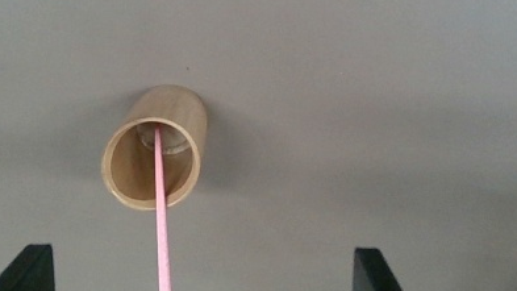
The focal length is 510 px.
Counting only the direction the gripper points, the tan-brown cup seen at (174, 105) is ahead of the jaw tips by thirty centimetres.
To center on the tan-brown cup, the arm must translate left.
